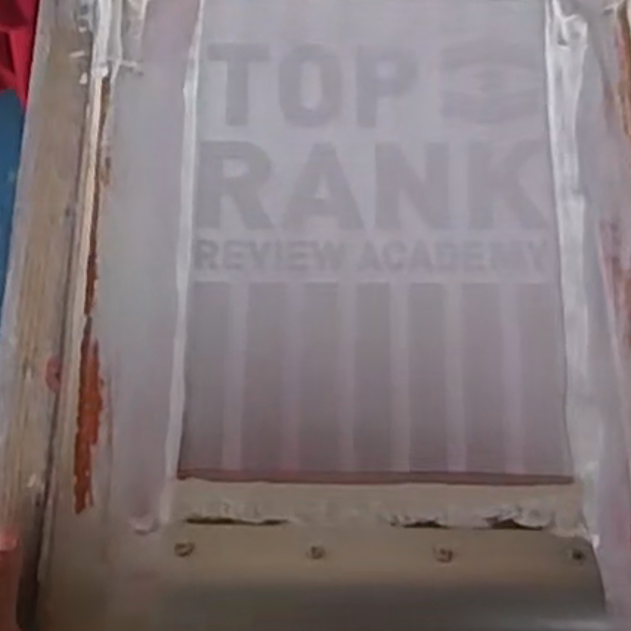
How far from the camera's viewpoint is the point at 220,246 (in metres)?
0.63

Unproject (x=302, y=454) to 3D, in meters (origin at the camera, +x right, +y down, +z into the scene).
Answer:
(-0.008, 0.089, 0.581)

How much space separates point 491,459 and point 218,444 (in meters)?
0.17

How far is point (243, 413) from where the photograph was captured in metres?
0.59

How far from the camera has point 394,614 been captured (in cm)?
51.5

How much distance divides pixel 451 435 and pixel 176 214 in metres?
0.24

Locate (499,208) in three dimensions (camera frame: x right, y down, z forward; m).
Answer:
(0.126, -0.073, 0.636)

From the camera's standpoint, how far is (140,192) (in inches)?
25.28

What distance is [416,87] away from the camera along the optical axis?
0.66 metres

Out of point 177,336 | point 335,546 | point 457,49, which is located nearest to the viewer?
point 335,546

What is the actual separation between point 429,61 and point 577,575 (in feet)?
1.21

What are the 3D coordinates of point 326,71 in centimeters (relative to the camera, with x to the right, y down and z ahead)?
(0.8, -17.5, 67.0)

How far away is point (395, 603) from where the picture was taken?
51.6cm

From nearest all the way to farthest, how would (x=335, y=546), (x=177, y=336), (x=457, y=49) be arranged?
1. (x=335, y=546)
2. (x=177, y=336)
3. (x=457, y=49)

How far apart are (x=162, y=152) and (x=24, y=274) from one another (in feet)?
0.44

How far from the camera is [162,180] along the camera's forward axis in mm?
645

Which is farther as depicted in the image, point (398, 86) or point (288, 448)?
point (398, 86)

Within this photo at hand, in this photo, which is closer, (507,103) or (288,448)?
(288,448)

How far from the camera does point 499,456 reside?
582mm

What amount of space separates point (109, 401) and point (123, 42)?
27.1 centimetres

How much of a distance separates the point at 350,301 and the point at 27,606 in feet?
0.91

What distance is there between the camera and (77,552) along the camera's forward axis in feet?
1.84

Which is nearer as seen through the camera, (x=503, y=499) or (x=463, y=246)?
(x=503, y=499)
